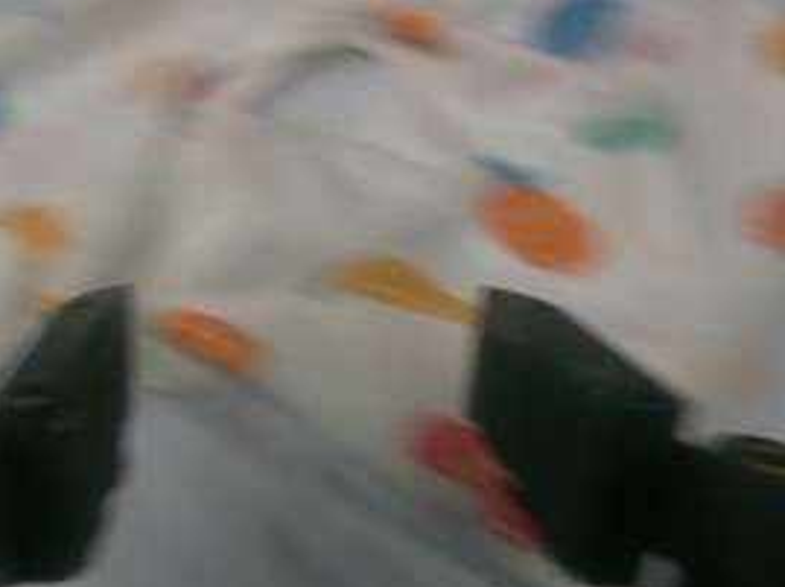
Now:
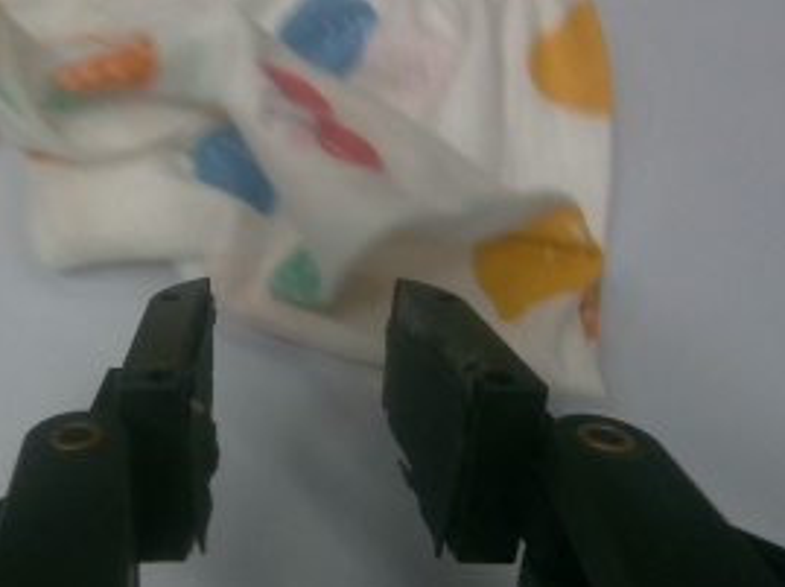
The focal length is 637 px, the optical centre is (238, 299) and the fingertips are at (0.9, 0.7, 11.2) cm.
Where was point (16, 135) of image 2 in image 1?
[347, 74]
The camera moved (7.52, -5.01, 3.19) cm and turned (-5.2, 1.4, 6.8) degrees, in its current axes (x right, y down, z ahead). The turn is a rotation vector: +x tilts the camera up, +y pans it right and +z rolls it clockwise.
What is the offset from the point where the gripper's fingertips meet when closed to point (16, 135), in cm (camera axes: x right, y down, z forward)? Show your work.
Match in image 1: (347, 74)
Lens distortion: small
Without the rotation = (347, 74) rotated by (5.2, -1.4, -6.8) degrees = (303, -3)
Disparity in x = 303 − 16 = 287 px
Pixels from centre = 303 − 238 = 65 px
Depth = (focal length × move right − pixels from centre × move ahead) ÷ disparity = (637 × 7.52 − 65 × 3.19) ÷ 287 = (4790.24 − 207.35) ÷ 287 = 4582.89 ÷ 287 = 16.0 cm
Right of the camera = (x − centre x) × depth ÷ focal length = (16 − 238) × 16.0 ÷ 637 = -5.6 cm
Down from the camera = (y − centre y) × depth ÷ focal length = (135 − 299) × 16.0 ÷ 637 = -4.1 cm
Offset = (right, down, depth) − fingertips = (-5.6, -4.1, 16.0) − (0.9, 0.7, 11.2) = (-6.5, -4.8, 4.8) cm
Would closing now pinch that exact spot? no
